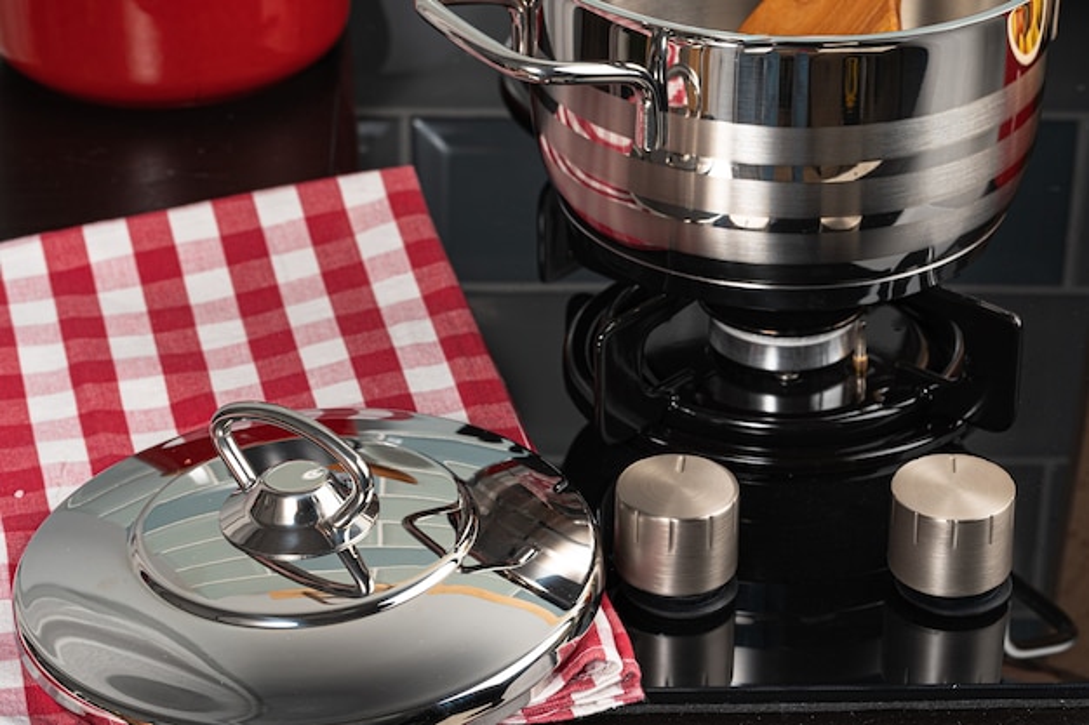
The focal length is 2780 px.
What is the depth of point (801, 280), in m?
1.101
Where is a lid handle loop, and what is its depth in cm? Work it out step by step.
Position in the image: (303, 432)
Edge pixels: (213, 416), (374, 494)
Span in pixels = sqrt((374 - 213)**2 + (494 - 416)**2) = 179 px
Actual span ~ 6.5 cm
Depth = focal length * actual span / span in pixels = 2780 * 6.5 / 179 = 100.9 cm
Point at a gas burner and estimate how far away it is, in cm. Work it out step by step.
Position in the image: (792, 376)
Edge pixels: (566, 372), (1015, 383)
Span in pixels = sqrt((1015 - 566)**2 + (383 - 372)**2) = 449 px
Actual span ~ 18.9 cm
Depth = focal length * actual span / span in pixels = 2780 * 18.9 / 449 = 117.0 cm
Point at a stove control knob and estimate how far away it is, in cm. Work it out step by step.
Position in the image: (952, 525)
Edge pixels: (950, 597), (954, 454)
Span in pixels = sqrt((954 - 950)**2 + (597 - 454)**2) = 143 px
Actual span ~ 5.3 cm
Depth = focal length * actual span / span in pixels = 2780 * 5.3 / 143 = 103.0 cm
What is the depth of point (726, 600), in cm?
105.6
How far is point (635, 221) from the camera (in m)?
1.115
